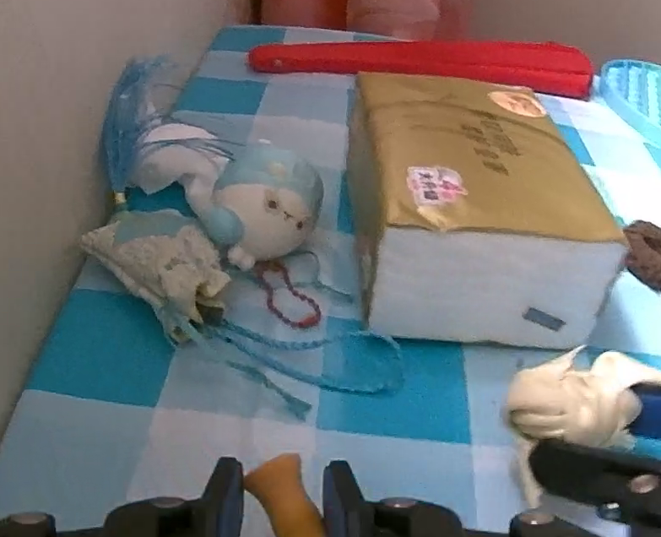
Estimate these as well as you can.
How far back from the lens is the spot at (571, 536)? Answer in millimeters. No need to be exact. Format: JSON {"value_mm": 85}
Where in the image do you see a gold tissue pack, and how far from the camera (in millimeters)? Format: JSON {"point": [470, 197], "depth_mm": 221}
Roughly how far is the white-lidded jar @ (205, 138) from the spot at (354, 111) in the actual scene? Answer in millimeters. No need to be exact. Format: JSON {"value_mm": null}
